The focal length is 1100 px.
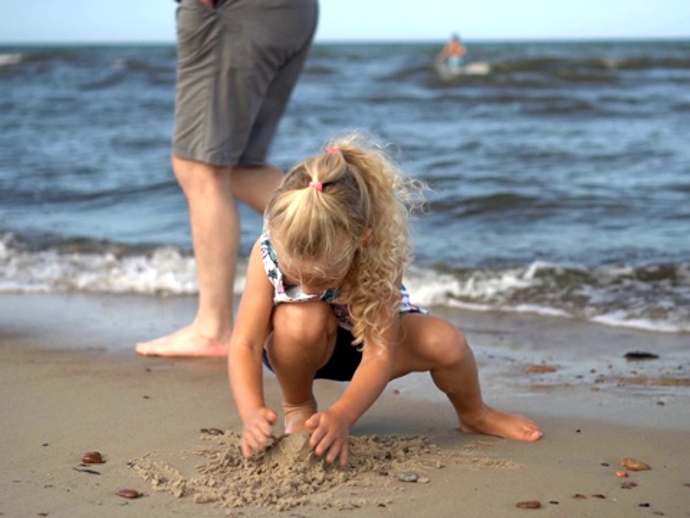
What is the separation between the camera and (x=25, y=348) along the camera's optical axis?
384cm

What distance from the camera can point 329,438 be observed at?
2.45 m

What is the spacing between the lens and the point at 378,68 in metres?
22.1

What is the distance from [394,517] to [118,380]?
1406mm

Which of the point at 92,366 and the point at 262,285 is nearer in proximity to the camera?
the point at 262,285

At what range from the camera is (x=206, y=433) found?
2.87 meters

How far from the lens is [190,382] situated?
135 inches

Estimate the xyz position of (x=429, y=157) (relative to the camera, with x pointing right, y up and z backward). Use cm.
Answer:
(69, 83, -900)

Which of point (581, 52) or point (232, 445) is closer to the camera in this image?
point (232, 445)

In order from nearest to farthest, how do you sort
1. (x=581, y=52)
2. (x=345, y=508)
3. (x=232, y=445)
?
(x=345, y=508) → (x=232, y=445) → (x=581, y=52)

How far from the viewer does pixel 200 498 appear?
236 centimetres

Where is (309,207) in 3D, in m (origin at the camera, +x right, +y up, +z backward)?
(-0.07, 0.11, -2.34)

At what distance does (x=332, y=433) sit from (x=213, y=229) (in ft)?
4.78

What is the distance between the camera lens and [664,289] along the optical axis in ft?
15.5

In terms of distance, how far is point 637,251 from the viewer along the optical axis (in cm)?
547

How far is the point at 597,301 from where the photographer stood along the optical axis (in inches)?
180

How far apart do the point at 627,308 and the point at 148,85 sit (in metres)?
13.9

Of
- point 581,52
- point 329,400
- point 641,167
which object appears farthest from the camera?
point 581,52

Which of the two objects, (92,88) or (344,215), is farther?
(92,88)

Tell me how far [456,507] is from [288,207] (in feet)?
2.40

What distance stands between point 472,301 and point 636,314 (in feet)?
2.29

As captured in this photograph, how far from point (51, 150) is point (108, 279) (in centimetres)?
529

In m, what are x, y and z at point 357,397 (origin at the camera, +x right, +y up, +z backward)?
(0.03, -0.32, -2.54)
